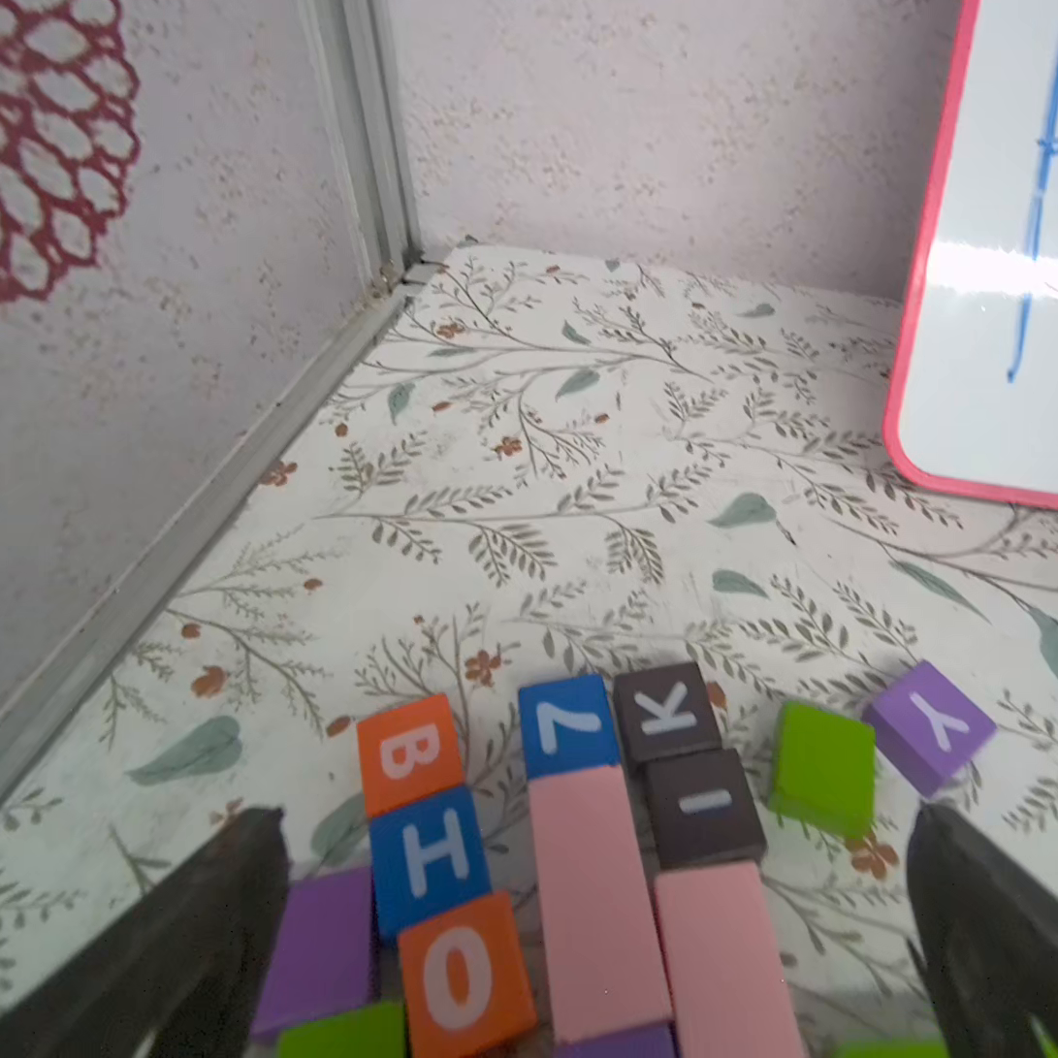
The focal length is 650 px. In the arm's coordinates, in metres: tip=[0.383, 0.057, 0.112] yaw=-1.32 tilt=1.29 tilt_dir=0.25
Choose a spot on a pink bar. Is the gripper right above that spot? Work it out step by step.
Pink bar: pixel (604, 963)
Going straight down, the gripper lands at: (614, 997)
Offset right in the picture ~ -0.002 m
Offset up in the picture ~ 0.007 m
Picture right, in the arm's axes = (cos(yaw), sin(yaw)) = (cos(-1.32), sin(-1.32)) = (0.248, -0.969)
Picture up, in the arm's axes = (-sin(yaw), cos(yaw)) = (0.969, 0.248)
Move = offset right * picture right + offset up * picture up = -0.002 * (0.248, -0.969) + 0.007 * (0.969, 0.248) = (0.006, 0.004) m
Goal = tip + move = (0.383, 0.057) + (0.006, 0.004) = (0.389, 0.061) m
Distance to move = sqrt(0.006**2 + 0.004**2) = 0.007 m
Lined up (within 0.02 m)? 0.007 < 0.02, so yes
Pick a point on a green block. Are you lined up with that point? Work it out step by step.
Green block: pixel (824, 745)
Going straight down, the gripper lands at: (614, 997)
Offset right in the picture ~ 0.067 m
Offset up in the picture ~ 0.061 m
Picture right, in the arm's axes = (cos(yaw), sin(yaw)) = (cos(-1.32), sin(-1.32)) = (0.248, -0.969)
Picture up, in the arm's axes = (-sin(yaw), cos(yaw)) = (0.969, 0.248)
Move = offset right * picture right + offset up * picture up = 0.067 * (0.248, -0.969) + 0.061 * (0.969, 0.248) = (0.076, -0.050) m
Goal = tip + move = (0.383, 0.057) + (0.076, -0.050) = (0.459, 0.007) m
Distance to move = sqrt(0.076**2 + (-0.050)**2) = 0.091 m
Lined up (within 0.02 m)? 0.091 >= 0.02, so no
